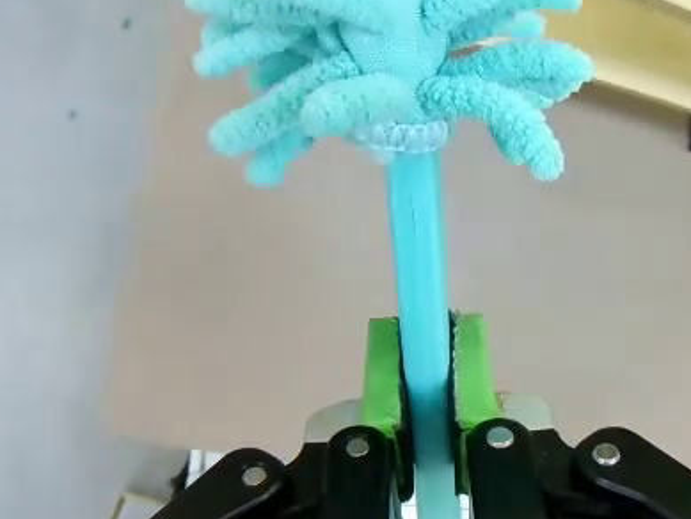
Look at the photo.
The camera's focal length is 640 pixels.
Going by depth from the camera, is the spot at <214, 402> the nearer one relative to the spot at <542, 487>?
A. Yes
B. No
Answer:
B
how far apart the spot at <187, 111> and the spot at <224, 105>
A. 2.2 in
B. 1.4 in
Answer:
B
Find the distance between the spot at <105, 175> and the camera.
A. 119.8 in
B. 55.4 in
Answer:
B
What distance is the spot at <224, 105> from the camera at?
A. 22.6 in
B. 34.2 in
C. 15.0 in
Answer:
A
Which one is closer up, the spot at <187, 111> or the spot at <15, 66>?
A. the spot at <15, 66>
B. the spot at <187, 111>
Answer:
B
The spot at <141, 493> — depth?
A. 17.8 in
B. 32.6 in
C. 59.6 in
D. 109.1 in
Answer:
C
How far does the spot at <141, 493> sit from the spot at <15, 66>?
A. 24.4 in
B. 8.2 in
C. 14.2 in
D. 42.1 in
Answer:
D
